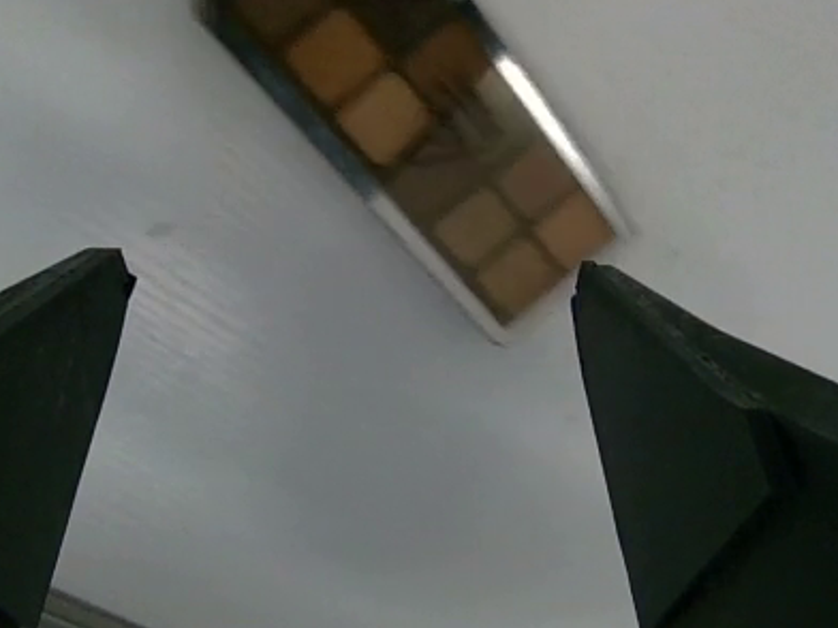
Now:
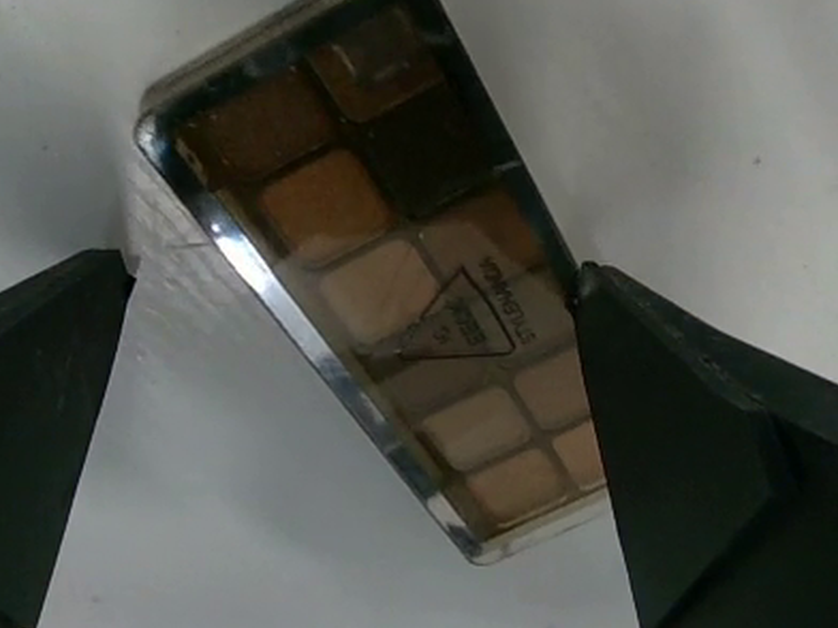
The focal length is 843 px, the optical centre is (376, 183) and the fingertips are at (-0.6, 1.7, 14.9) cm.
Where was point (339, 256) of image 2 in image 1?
[350, 96]
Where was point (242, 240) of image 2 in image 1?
[285, 89]
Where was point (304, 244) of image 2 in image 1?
[324, 89]
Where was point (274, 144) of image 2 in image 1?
[292, 12]
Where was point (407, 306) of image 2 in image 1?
[405, 128]
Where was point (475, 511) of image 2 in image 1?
[492, 300]
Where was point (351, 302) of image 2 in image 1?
[364, 132]
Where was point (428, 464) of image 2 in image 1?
[449, 264]
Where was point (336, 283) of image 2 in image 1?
[351, 118]
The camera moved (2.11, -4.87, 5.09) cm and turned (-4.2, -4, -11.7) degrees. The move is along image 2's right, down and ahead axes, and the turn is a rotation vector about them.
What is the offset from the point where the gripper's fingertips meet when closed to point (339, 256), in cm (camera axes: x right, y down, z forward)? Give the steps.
In image 1: (350, 96)
Lens distortion: small
With the camera's turn undone = (350, 96) rotated by (4.2, 4, 11.7) degrees = (433, 36)
Parallax in y = 36 − 256 = -220 px
Pixels from centre = 36 − 183 = -147 px
Depth = (focal length × move down − pixels from centre × move ahead) / parallax = (843 × (-4.87) − (-147) × 5.09) / (-220) = (-4105.41 − (-748.23)) / (-220) = -3357.18 / (-220) = 15.3 cm
Right of the camera = (x − centre x) × depth / focal length = (339 − 376) × 15.3 / 843 = -0.7 cm
Down from the camera = (y − centre y) × depth / focal length = (256 − 183) × 15.3 / 843 = 1.3 cm
From the fingertips = (right, down, depth) − fingertips = (-0.7, 1.3, 15.3) − (-0.6, 1.7, 14.9) = (-0.1, -0.4, 0.4) cm
Would the fingertips close on that exact spot? yes
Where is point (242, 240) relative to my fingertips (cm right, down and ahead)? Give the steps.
In image 1: (285, 89)
Lens distortion: small
With the camera's turn undone = (285, 89) rotated by (4.2, 4, 11.7) degrees = (370, 16)
Parallax in y = 16 − 240 = -224 px
Pixels from centre = 16 − 183 = -167 px
Depth = (focal length × move down − pixels from centre × move ahead) / parallax = (843 × (-4.87) − (-167) × 5.09) / (-224) = (-4105.41 − (-850.03)) / (-224) = -3255.38 / (-224) = 14.5 cm
Right of the camera = (x − centre x) × depth / focal length = (242 − 376) × 14.5 / 843 = -2.3 cm
Down from the camera = (y − centre y) × depth / focal length = (240 − 183) × 14.5 / 843 = 1.0 cm
From the fingertips = (right, down, depth) − fingertips = (-2.3, 1.0, 14.5) − (-0.6, 1.7, 14.9) = (-1.7, -0.7, -0.4) cm
Would the fingertips close on that exact spot? yes
